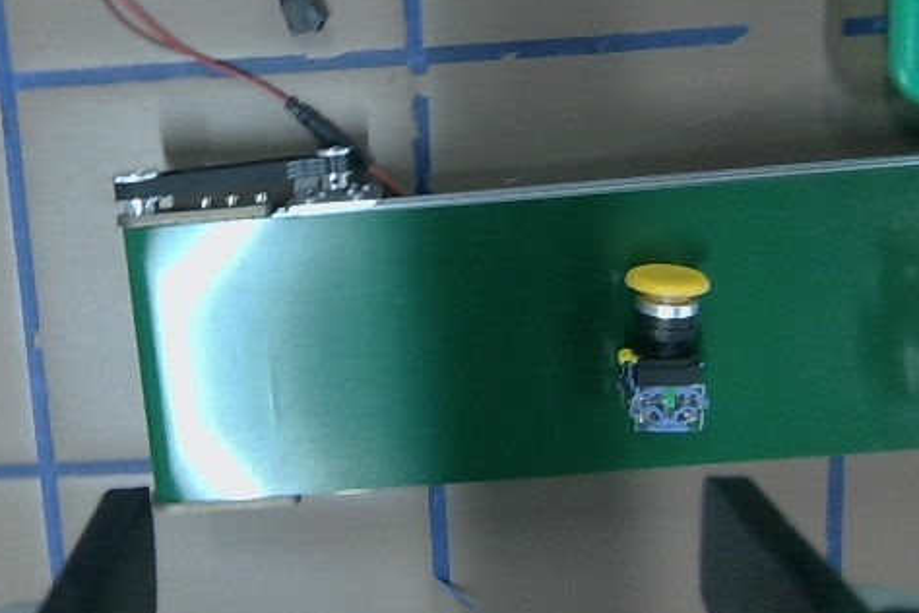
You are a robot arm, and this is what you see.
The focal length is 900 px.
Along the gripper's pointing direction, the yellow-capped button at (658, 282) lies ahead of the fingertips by 27.8 cm.
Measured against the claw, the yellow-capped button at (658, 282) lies right.
